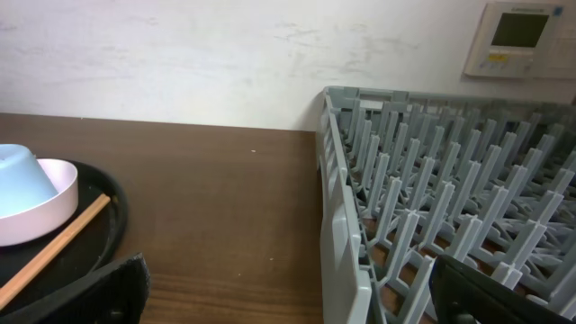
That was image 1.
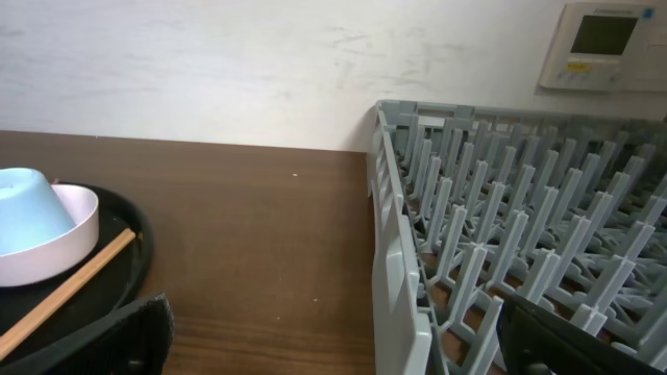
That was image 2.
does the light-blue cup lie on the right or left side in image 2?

left

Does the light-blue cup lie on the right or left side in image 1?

left

